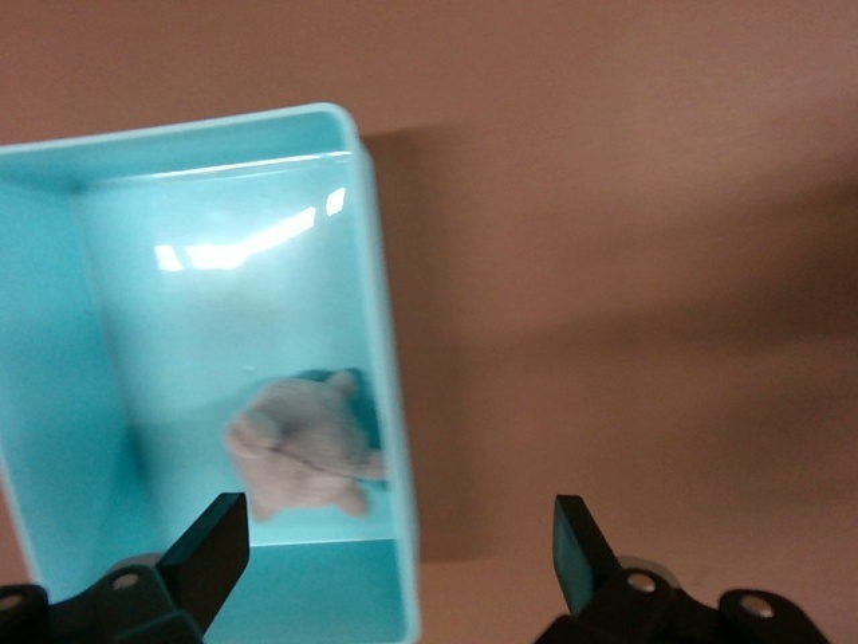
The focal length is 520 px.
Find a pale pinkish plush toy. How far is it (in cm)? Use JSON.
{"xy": [304, 446], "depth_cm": 33.4}
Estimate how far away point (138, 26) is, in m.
0.345
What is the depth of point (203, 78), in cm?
35.1
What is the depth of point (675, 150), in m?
0.346
